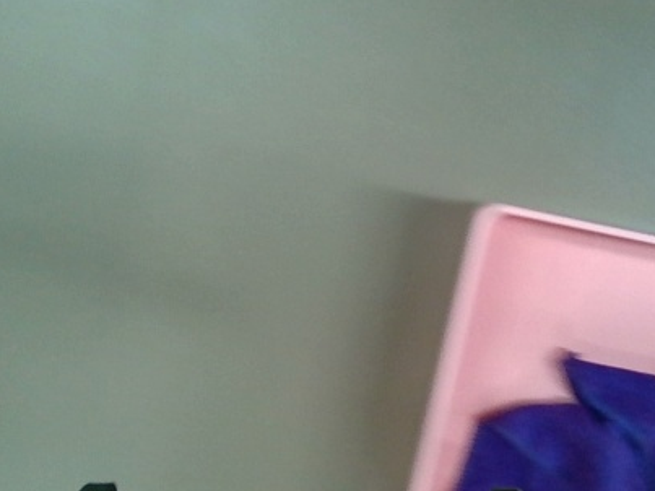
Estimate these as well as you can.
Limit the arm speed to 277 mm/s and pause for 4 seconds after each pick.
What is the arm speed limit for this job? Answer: The arm speed limit is 277 mm/s.
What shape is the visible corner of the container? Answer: The visible corner is slightly rounded, with two fairly straight edges running from it.
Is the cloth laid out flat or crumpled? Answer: Crumpled
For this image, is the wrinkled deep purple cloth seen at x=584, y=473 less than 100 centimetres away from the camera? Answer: yes
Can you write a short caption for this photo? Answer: A blurry view of a purple cloth in a pink tray on a plain grey-green surface.
